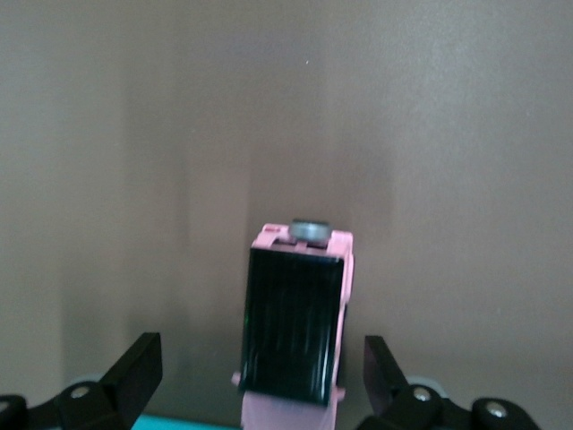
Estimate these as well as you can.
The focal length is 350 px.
Q1. Find the distance between the surface at (161, 73) and the surface at (402, 358). Answer in inches. Return JSON.
A1. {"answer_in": 8.5}

Q2. Does the surface at (402, 358) fall at a range of less than 4 in from the camera? Return JSON.
A2. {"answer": false}

Q3. Not the pixel distance, the real one: how far is the surface at (76, 293) from the surface at (352, 33)? Answer in inches. Return JSON.
A3. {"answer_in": 9.1}

Q4. Taking depth into account, what's the distance between the surface at (234, 153) and the surface at (216, 71)? Answer in inches. Return JSON.
A4. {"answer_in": 1.9}

Q5. camera to the surface at (216, 71) distance pls
Answer in inches. Return JSON.
A5. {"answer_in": 7.9}

